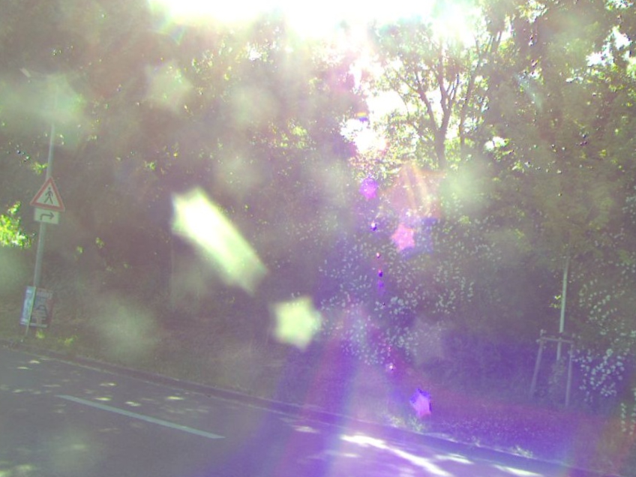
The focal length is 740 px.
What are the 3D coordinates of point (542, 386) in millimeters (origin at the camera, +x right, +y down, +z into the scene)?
(4279, 2693, 13573)

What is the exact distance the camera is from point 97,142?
1959 centimetres

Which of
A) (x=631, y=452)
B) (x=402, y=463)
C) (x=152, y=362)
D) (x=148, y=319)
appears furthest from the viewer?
(x=148, y=319)

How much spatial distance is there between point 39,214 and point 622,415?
44.5 feet

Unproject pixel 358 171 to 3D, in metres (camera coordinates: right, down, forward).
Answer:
(1.16, -1.78, 21.11)

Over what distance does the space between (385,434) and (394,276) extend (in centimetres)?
581

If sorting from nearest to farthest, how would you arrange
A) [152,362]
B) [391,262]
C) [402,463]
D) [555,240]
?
[402,463]
[555,240]
[152,362]
[391,262]

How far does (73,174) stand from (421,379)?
11107 mm

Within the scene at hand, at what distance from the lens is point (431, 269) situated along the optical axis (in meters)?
16.5

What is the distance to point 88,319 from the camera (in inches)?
831

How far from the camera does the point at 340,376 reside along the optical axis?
1540cm

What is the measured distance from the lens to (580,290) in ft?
52.2

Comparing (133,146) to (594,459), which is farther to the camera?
(133,146)

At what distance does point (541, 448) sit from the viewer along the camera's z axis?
391 inches

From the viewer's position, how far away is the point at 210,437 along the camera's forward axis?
8.66 m

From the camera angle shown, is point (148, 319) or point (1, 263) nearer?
point (148, 319)

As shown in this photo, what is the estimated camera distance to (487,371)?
14050mm

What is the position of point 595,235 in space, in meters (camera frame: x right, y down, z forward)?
(5.06, -0.06, 13.20)

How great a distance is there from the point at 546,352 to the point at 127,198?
11.0 m

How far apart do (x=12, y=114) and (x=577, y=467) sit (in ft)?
56.4

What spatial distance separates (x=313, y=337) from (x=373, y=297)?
82.2 inches

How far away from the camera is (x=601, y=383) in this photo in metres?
11.5

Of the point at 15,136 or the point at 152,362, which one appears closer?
the point at 152,362
